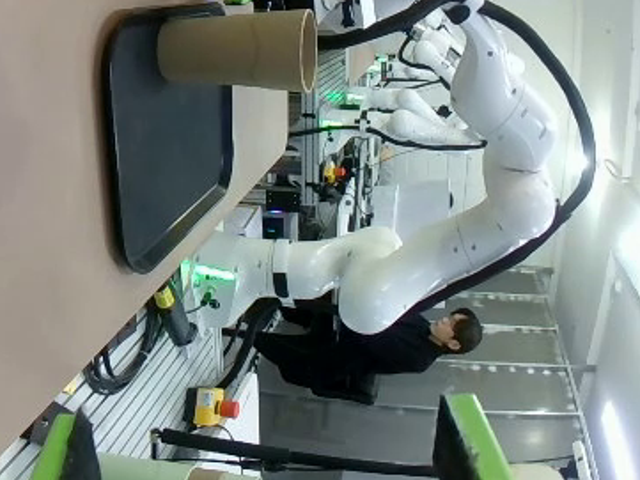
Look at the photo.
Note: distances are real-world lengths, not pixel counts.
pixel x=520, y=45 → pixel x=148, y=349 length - 4.87 metres.
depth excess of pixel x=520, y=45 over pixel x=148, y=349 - 4.06 metres.
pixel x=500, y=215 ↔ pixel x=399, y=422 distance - 3.82 metres.
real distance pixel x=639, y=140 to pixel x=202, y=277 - 3.26 metres.
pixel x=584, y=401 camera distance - 4.46 metres.
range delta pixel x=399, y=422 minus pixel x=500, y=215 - 3.55 metres.
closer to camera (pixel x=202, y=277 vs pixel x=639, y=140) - Pixel x=202, y=277.
